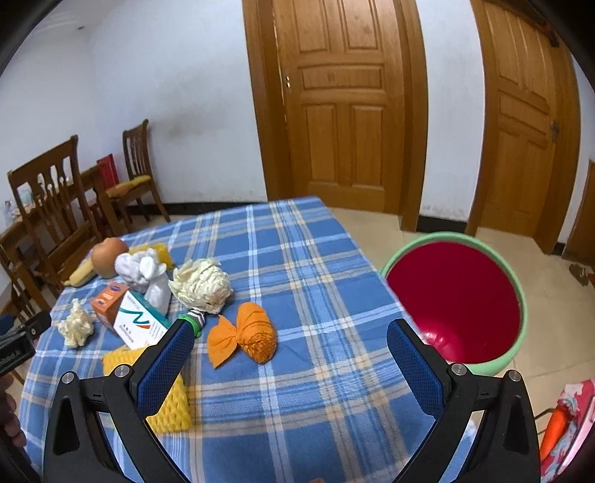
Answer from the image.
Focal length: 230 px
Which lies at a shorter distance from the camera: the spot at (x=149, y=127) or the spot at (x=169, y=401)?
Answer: spot at (x=169, y=401)
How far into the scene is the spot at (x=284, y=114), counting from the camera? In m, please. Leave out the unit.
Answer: 1.31
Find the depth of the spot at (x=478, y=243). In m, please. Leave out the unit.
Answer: 0.28
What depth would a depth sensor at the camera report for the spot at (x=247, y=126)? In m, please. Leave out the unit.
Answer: 1.23
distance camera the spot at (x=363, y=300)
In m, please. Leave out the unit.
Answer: 0.23
